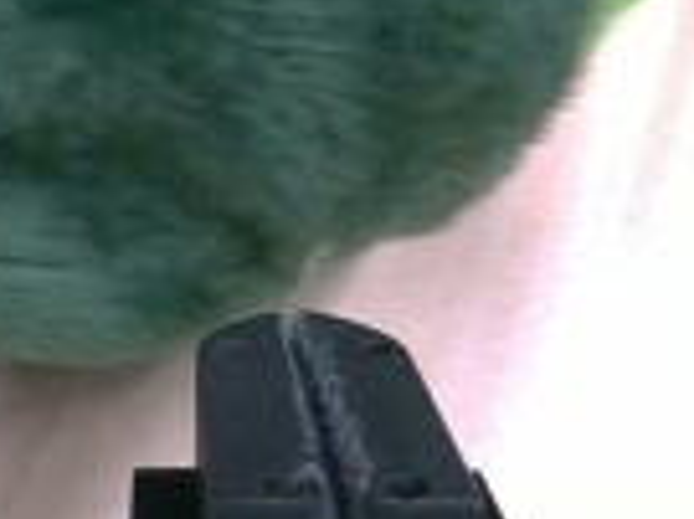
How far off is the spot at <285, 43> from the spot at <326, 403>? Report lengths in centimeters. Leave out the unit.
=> 3.4
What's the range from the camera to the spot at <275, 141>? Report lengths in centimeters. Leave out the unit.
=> 10.8
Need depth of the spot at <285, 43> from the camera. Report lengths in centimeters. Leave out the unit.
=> 10.4
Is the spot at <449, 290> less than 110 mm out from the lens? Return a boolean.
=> false
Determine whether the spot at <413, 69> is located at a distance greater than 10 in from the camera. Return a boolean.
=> false
